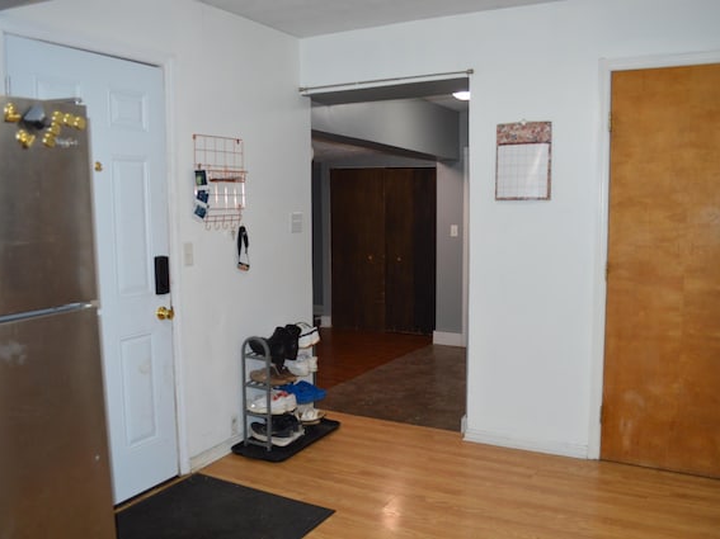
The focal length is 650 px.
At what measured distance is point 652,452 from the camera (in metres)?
3.45

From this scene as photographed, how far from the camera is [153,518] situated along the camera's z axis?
2.94 metres

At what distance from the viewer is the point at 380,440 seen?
3924mm

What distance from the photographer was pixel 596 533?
2.78m

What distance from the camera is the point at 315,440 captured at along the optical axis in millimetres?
3857

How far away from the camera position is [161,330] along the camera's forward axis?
10.7ft

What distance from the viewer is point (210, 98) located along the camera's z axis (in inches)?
136

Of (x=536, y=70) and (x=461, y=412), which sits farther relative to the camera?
(x=461, y=412)

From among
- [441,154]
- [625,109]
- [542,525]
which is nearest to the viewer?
[542,525]

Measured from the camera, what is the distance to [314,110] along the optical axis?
4681mm

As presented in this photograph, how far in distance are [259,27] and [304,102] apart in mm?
590

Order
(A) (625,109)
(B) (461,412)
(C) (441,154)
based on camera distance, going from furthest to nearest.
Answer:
(C) (441,154) → (B) (461,412) → (A) (625,109)

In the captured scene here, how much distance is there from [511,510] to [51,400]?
210 cm

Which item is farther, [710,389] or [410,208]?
[410,208]

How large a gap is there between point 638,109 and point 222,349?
2593 millimetres

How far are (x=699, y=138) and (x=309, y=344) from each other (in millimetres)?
2423

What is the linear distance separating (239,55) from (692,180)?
2.53m

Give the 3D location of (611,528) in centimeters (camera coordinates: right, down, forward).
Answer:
(111, 114, 282)

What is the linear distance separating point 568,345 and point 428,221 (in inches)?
158

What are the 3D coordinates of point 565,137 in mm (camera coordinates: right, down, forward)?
(1134, -728, 3530)

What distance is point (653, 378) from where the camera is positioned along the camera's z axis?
341 cm

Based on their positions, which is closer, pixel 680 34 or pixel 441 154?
pixel 680 34

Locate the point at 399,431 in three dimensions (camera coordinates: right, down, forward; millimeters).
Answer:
(250, 1030, 4085)
